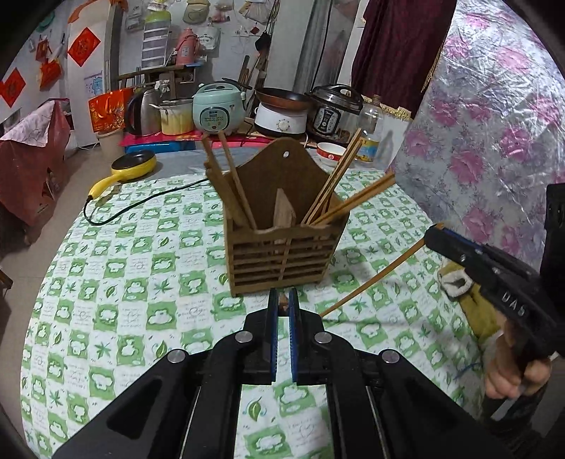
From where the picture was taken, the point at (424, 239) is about 5.9 inches away.
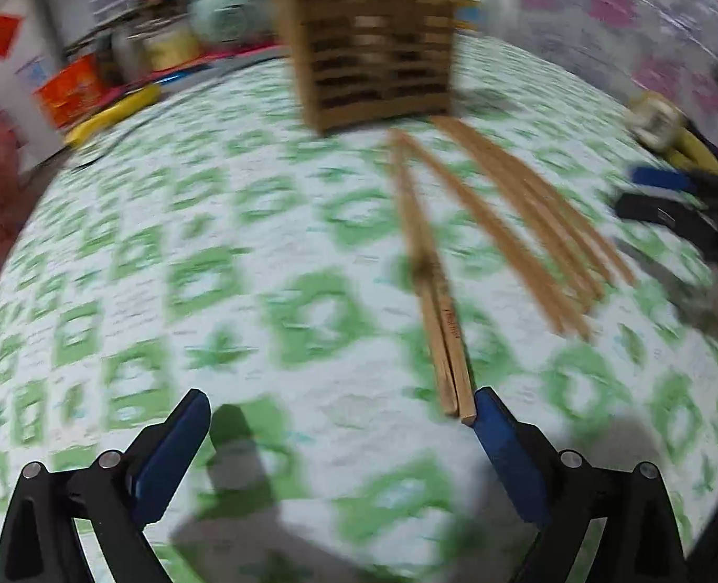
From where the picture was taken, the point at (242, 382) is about 4.7 inches away.
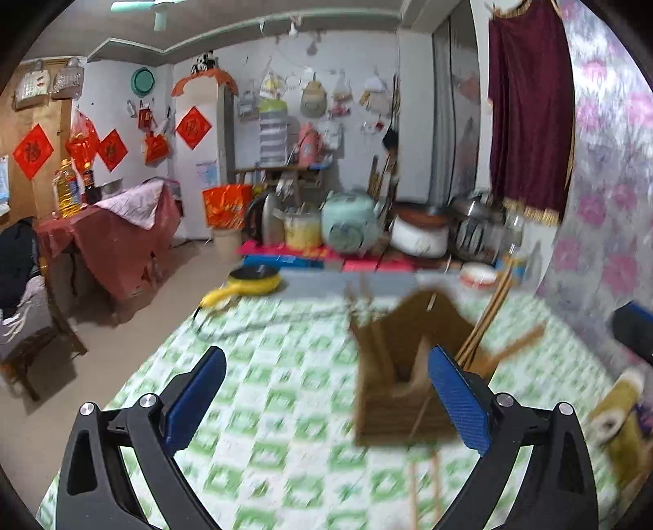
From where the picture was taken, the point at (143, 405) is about 2.3 inches away.
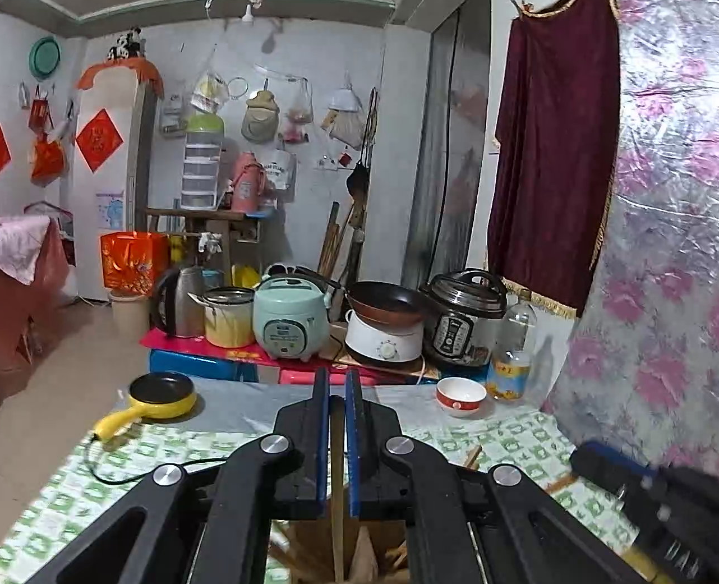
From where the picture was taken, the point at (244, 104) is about 80.7 inches away.
